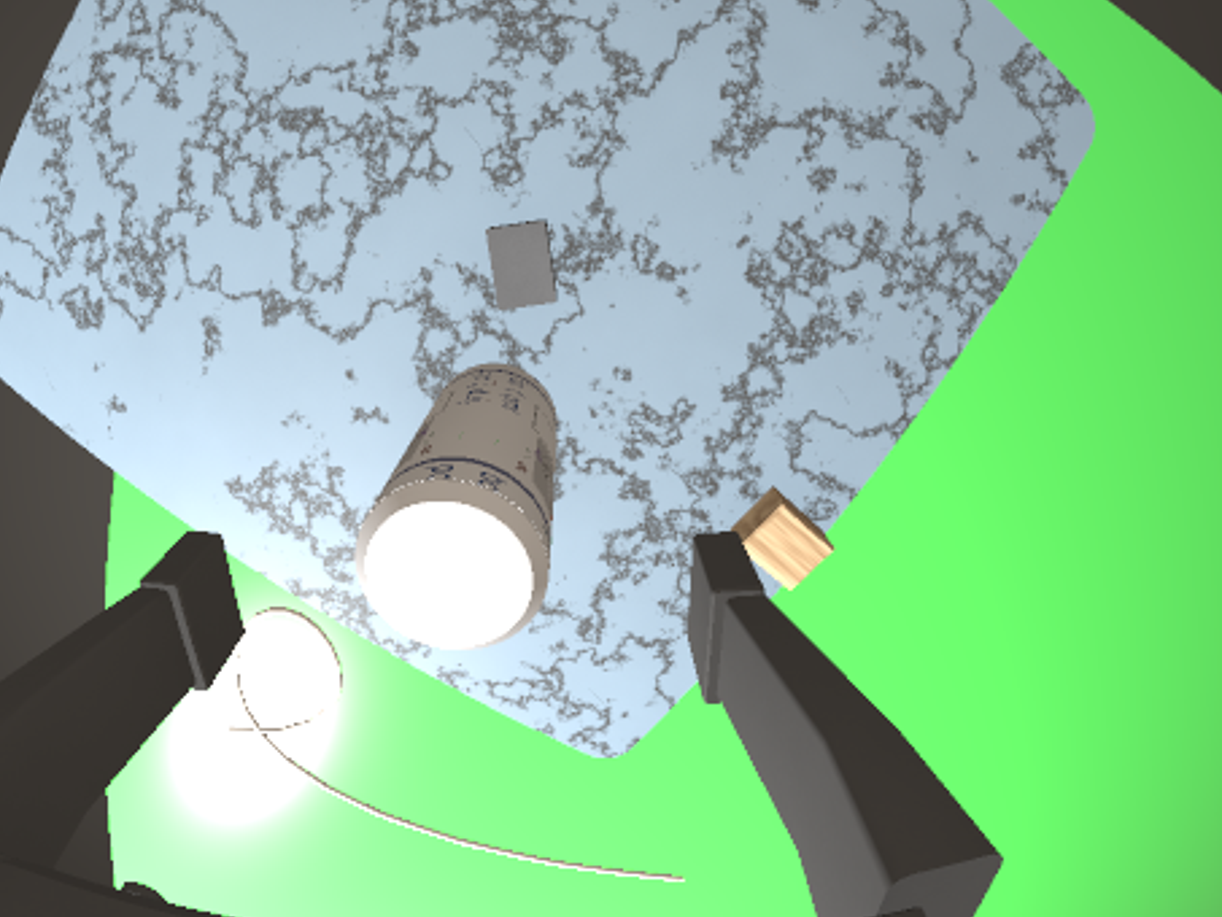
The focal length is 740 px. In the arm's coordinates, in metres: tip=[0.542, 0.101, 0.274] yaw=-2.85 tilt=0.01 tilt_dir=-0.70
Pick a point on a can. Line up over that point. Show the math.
Can: pixel (468, 516)
Spot straight below the gripper: (518, 360)
Gap right in the picture ≈ -0.005 m
Gap up in the picture ≈ -0.008 m
Picture right, in the arm's axes = (cos(yaw), sin(yaw)) = (cos(-2.85), sin(-2.85)) = (-0.958, -0.287)
Picture up, in the arm's axes = (-sin(yaw), cos(yaw)) = (0.287, -0.958)
Move = gap right × picture right + gap up × picture up = -0.005 × (-0.958, -0.287) + (-0.008) × (0.287, -0.958) = (0.002, 0.009) m
Target = tip + move = (0.542, 0.101) + (0.002, 0.009) = (0.544, 0.110) m
Length of the move = √(0.002² + 0.009²) = 0.009 m
Lined up before moving (within 0.02 m)? 0.009 < 0.02, so yes
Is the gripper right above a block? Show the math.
Block: pixel (521, 265)
Spot straight below the gripper: (518, 360)
Gap right in the picture ≈ 0.004 m
Gap up in the picture ≈ 0.042 m
Picture right, in the arm's axes = (cos(yaw), sin(yaw)) = (cos(-2.85), sin(-2.85)) = (-0.958, -0.287)
Picture up, in the arm's axes = (-sin(yaw), cos(yaw)) = (0.287, -0.958)
Move = gap right × picture right + gap up × picture up = 0.004 × (-0.958, -0.287) + 0.042 × (0.287, -0.958) = (0.008, -0.041) m
Target = tip + move = (0.542, 0.101) + (0.008, -0.041) = (0.550, 0.060) m
Length of the move = √(0.008² + (-0.041)²) = 0.042 m
Lined up (within 0.02 m)? 0.042 ≥ 0.02, so no
